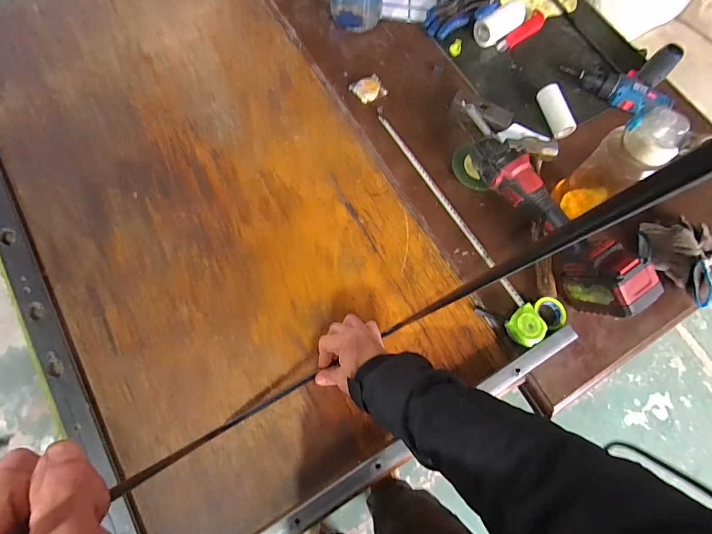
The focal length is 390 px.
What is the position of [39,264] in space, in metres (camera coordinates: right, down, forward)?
(-0.532, -0.004, 0.657)

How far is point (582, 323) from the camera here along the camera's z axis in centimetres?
66.0

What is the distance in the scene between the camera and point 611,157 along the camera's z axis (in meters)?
0.58

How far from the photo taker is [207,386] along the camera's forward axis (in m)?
0.61

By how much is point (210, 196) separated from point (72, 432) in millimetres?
424

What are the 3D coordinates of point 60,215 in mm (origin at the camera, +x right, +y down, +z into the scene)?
(-524, -91, 694)

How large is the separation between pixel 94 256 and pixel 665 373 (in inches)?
72.03

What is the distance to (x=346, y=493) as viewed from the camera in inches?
21.74

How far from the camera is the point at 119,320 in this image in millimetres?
641

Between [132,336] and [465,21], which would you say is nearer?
[132,336]

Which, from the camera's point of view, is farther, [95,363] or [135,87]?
[135,87]

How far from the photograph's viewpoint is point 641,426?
52.73 inches

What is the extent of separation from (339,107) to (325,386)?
0.54m

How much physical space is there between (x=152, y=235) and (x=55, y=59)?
0.45 metres

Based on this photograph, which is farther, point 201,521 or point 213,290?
point 213,290

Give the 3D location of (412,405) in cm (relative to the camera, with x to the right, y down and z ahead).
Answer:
(6.8, 16.7, 46.5)

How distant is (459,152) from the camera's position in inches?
29.43

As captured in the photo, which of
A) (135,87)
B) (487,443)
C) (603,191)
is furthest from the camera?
(135,87)

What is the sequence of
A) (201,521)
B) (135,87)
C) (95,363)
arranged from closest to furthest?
(201,521) < (95,363) < (135,87)

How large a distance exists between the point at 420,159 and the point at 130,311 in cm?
58.2

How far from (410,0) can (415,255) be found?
633 millimetres

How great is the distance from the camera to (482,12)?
83.3 cm

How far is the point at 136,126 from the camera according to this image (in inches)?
29.63
